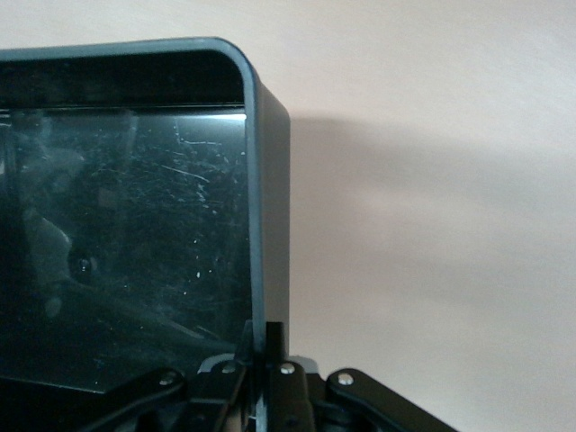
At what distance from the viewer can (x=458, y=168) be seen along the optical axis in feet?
0.871

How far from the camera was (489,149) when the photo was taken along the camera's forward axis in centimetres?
25.9

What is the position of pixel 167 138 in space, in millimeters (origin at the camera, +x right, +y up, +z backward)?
(-71, 46, -201)

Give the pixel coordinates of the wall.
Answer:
(268, 225)

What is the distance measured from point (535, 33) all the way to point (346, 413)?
0.268m

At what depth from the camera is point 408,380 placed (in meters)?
0.332

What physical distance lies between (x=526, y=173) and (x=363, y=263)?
14.2 centimetres

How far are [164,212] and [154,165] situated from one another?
0.029 m

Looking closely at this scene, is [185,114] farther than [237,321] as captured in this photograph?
No

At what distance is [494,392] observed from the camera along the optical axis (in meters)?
0.329

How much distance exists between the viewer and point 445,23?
0.771 ft

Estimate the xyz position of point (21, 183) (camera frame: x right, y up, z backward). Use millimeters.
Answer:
(-172, 22, -220)

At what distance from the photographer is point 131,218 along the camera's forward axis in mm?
215

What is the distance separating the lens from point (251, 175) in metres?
0.110

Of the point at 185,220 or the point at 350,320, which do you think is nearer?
the point at 185,220

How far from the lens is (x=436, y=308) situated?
0.306m

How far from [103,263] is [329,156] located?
0.579 ft

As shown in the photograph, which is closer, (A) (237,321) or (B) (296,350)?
(A) (237,321)
